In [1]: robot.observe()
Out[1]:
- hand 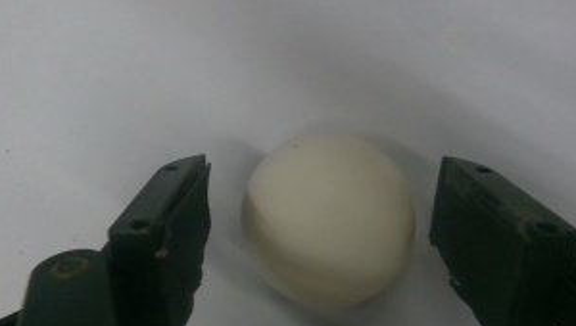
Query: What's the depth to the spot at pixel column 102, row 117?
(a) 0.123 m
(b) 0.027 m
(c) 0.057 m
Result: (a) 0.123 m
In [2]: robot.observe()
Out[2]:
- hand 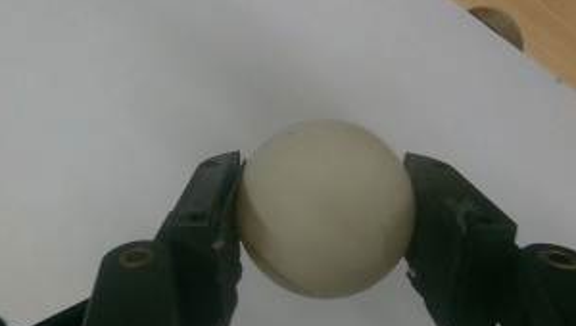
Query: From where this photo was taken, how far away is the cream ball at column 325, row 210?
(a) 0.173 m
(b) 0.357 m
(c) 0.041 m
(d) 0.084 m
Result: (d) 0.084 m
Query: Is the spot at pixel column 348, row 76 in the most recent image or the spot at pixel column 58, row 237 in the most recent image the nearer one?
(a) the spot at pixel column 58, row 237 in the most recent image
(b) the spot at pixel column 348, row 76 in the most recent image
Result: (a) the spot at pixel column 58, row 237 in the most recent image
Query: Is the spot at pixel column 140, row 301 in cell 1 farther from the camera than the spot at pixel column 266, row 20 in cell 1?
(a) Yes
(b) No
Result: (b) No
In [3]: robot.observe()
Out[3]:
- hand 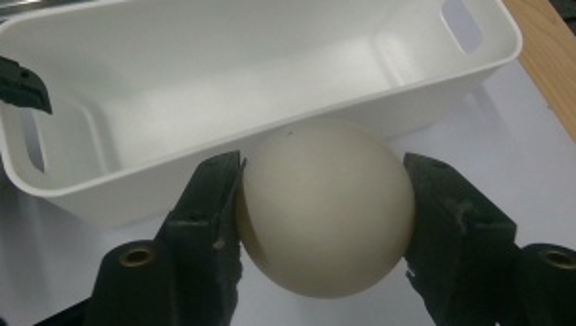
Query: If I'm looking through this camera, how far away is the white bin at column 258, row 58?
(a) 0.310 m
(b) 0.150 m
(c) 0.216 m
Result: (a) 0.310 m
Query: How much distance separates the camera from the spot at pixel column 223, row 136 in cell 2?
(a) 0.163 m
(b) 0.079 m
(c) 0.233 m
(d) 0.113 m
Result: (c) 0.233 m
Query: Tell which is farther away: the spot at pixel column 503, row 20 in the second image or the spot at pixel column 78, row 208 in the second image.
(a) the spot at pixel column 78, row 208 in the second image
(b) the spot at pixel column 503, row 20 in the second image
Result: (b) the spot at pixel column 503, row 20 in the second image
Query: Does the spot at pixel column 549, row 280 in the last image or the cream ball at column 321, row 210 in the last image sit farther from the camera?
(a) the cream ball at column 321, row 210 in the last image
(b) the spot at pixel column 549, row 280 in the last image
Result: (a) the cream ball at column 321, row 210 in the last image
